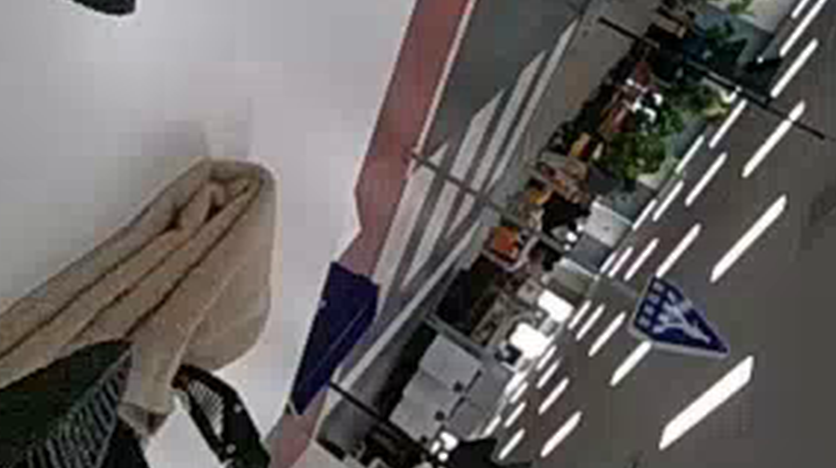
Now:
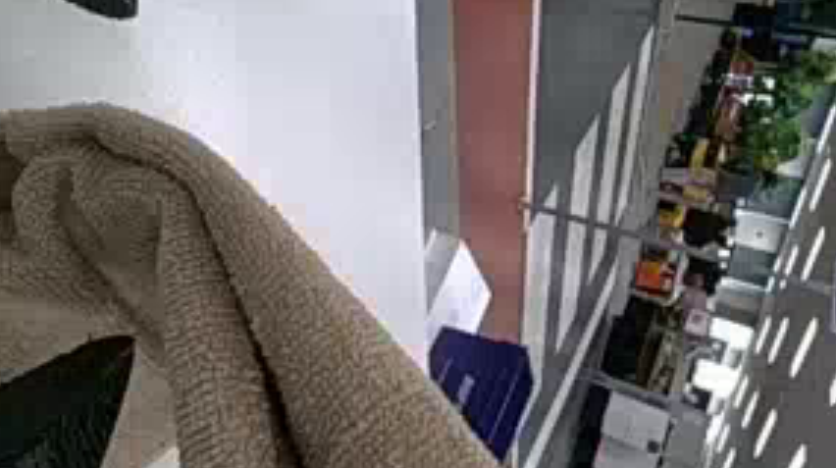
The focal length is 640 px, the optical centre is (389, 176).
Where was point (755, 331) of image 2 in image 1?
[574, 309]
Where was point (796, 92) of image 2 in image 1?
[676, 114]
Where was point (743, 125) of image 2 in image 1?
[623, 130]
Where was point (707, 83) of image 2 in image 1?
[607, 84]
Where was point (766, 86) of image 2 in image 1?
[654, 102]
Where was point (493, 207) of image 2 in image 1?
[385, 148]
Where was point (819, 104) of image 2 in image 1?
[690, 132]
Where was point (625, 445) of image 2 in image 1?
[435, 381]
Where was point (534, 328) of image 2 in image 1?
[388, 264]
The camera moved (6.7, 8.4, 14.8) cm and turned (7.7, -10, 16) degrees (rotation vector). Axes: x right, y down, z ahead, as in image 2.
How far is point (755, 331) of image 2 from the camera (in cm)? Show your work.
Match in image 1: (574, 309)
Lens distortion: small
Corrected for the turn = (574, 309) rotated by (-7.7, 10, -16) degrees = (757, 335)
Disparity in y = 335 - 331 = 4 px, too small to triangulate
Estimated depth ≈ 826.0 cm
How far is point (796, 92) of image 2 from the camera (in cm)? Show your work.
Match in image 1: (676, 114)
Lens distortion: small
Corrected for the turn = (676, 114) rotated by (-7.7, 10, -16) degrees = (797, 98)
Disparity in y = 98 - 92 = 6 px, too small to triangulate
Estimated depth ≈ 945.7 cm
